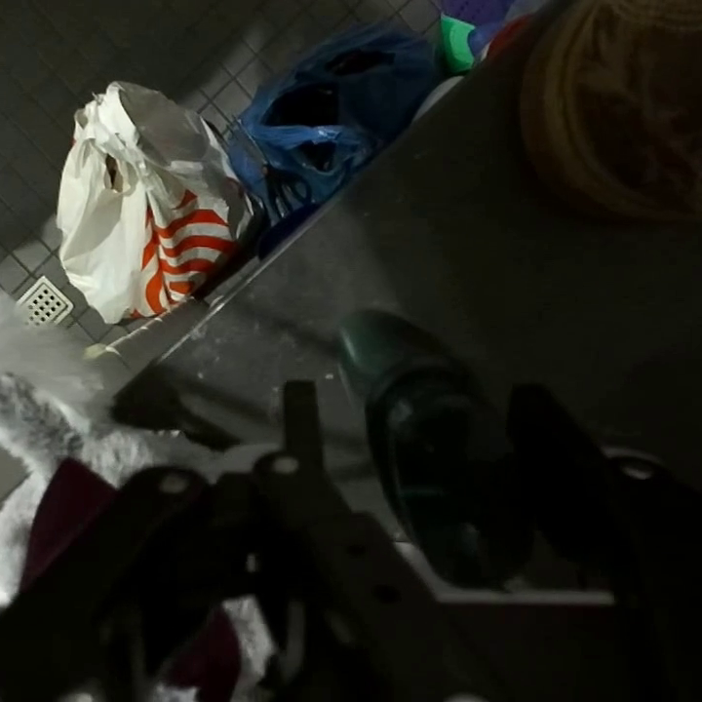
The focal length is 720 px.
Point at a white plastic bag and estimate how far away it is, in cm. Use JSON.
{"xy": [154, 206], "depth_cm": 93.5}
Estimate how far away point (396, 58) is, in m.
0.919
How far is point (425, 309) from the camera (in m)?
0.263
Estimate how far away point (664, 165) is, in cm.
19.0
